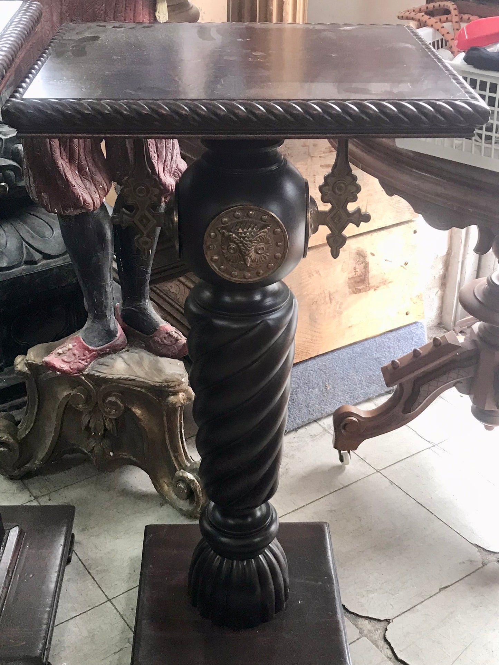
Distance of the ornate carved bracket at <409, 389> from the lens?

Roughly 2.20m.

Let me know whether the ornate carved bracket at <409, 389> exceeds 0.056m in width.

yes

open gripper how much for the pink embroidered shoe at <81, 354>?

I'd put it at 0.07m.

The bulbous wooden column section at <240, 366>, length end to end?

About 0.74m, I think.

